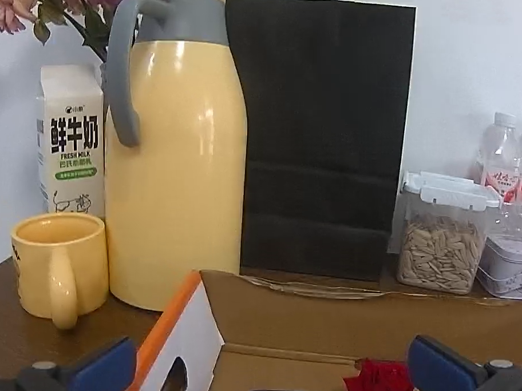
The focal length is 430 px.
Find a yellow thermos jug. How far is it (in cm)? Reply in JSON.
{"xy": [172, 150], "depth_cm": 34.8}
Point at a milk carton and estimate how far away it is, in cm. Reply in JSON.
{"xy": [70, 144], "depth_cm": 44.0}
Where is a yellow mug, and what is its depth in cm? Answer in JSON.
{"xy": [59, 263], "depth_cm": 31.8}
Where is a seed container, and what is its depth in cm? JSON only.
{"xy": [442, 240], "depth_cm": 46.9}
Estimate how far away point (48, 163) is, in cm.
43.2
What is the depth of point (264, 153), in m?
0.489
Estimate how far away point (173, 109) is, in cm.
33.9
